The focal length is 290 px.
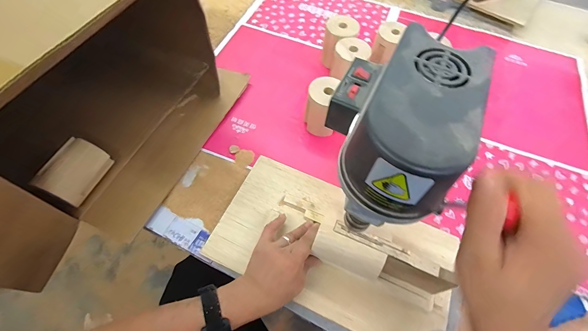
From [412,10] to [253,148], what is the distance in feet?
2.274

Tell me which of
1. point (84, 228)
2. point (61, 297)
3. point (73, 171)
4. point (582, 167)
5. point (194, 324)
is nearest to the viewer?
point (194, 324)

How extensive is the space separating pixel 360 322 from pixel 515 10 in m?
0.985

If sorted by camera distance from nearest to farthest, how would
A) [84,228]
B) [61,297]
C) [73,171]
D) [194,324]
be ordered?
[194,324] → [73,171] → [61,297] → [84,228]

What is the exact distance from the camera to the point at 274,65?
73.4cm

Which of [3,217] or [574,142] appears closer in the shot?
[3,217]

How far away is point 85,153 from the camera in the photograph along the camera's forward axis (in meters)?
0.493

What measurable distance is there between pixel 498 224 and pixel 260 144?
47.7 cm

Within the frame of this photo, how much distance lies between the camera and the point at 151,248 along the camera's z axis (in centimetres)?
112.6

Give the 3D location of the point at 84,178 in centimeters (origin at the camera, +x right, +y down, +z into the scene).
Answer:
(-36.3, 2.3, 49.8)

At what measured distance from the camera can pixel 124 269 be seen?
3.600ft

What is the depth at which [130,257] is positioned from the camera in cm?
110.9

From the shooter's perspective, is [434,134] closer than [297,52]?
Yes

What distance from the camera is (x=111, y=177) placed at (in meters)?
0.551

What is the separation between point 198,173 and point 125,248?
782mm

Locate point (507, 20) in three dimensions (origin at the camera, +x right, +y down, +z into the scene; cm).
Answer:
(62.4, -42.5, 83.7)

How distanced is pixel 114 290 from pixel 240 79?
95.5 cm

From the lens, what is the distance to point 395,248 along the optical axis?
1.291 ft

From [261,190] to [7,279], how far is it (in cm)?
37.6

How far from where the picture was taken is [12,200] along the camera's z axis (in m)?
0.368

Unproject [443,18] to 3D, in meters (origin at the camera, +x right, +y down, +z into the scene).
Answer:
(0.450, -0.441, 0.860)

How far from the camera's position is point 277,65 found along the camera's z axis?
734 millimetres
